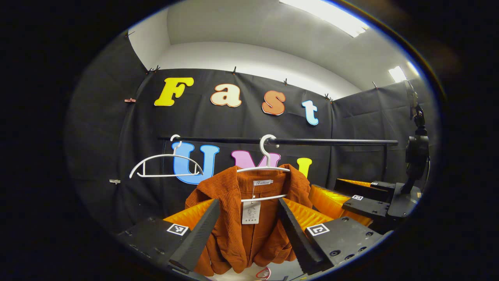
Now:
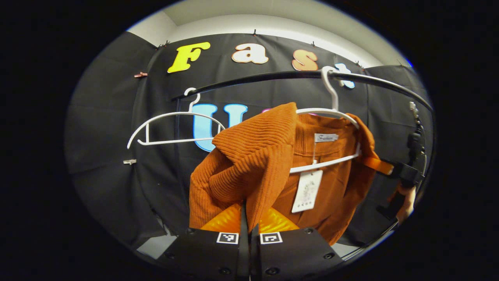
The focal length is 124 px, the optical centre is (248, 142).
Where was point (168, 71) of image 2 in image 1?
[155, 103]
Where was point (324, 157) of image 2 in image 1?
[264, 193]
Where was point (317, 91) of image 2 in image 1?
[279, 132]
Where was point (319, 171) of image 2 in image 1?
[258, 202]
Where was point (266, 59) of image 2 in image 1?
[239, 102]
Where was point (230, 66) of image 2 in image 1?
[208, 108]
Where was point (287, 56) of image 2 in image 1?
[258, 98]
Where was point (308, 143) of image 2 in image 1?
[248, 186]
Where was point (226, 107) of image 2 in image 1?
[202, 147]
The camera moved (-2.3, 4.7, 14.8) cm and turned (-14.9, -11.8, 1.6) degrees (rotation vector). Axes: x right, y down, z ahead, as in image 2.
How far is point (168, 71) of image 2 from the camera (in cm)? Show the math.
Match in image 1: (155, 103)
Lens distortion: too large to triangulate
Depth ≈ 61.0 cm
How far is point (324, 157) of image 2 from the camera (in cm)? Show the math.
Match in image 1: (264, 193)
Lens distortion: too large to triangulate
Depth ≈ 18.4 cm
